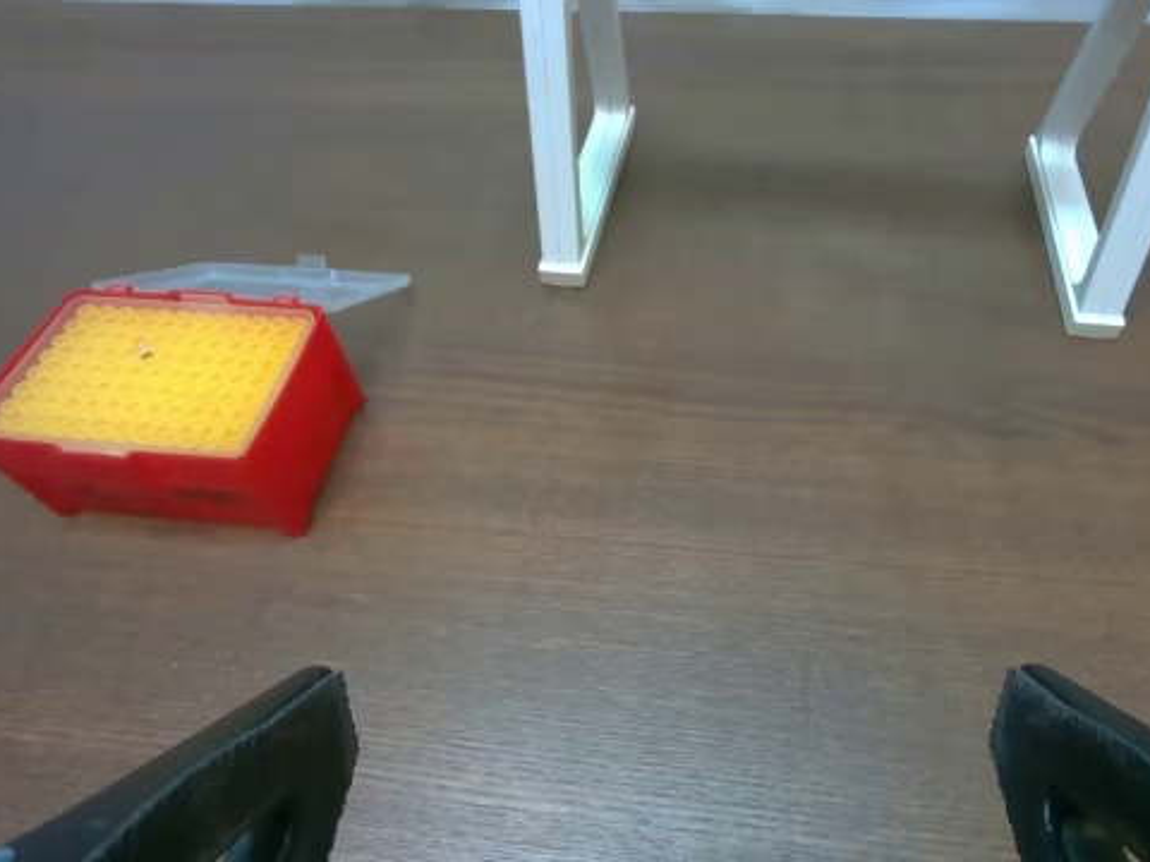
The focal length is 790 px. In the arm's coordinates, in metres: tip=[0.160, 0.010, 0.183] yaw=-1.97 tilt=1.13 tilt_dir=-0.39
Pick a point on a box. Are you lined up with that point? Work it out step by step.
Box: pixel (161, 410)
Where the gripper would land if it went straight down: below the picture
Error right in the picture ≈ -0.212 m
Error up in the picture ≈ 0.155 m
Picture right, in the arm's axes = (cos(yaw), sin(yaw)) = (cos(-1.97), sin(-1.97)) = (-0.389, -0.921)
Picture up, in the arm's axes = (-sin(yaw), cos(yaw)) = (0.921, -0.389)
Move = error right · picture right + error up · picture up = -0.212 · (-0.389, -0.921) + 0.155 · (0.921, -0.389) = (0.225, 0.135) m
Target = tip + move = (0.160, 0.010) + (0.225, 0.135) = (0.385, 0.145) m
Length of the move = √(0.225² + 0.135²) = 0.262 m
Lined up (within 0.02 m)? 0.262 ≥ 0.02, so no
